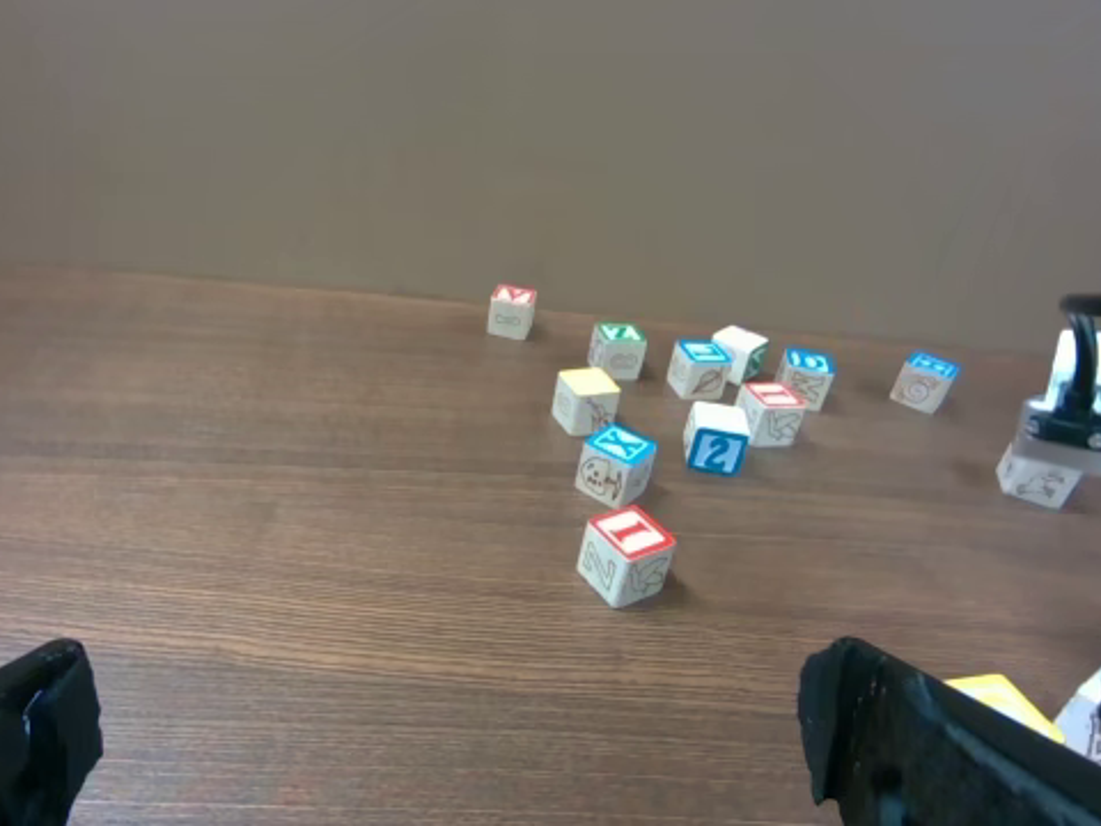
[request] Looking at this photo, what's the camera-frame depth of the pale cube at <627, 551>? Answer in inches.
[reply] 12.8 in
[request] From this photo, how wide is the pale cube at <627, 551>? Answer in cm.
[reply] 4.6 cm
